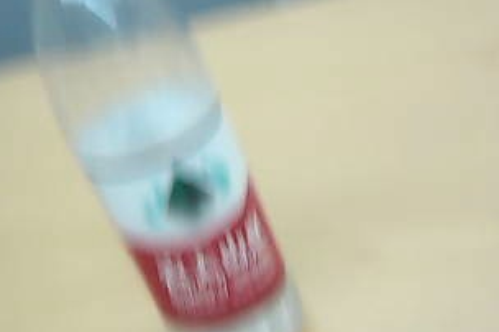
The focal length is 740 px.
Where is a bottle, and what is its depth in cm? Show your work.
Pixel: (138, 110)
Opposite edges: (84, 168), (220, 105)
Apparent size = √((220 - 84)² + (168 - 105)²) = 150 px
True size ≈ 5.7 cm
Depth = focal length × true size / apparent size = 740 × 5.7 / 150 = 28.1 cm
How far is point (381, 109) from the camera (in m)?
0.492
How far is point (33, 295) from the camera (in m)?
0.462
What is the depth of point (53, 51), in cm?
26.5
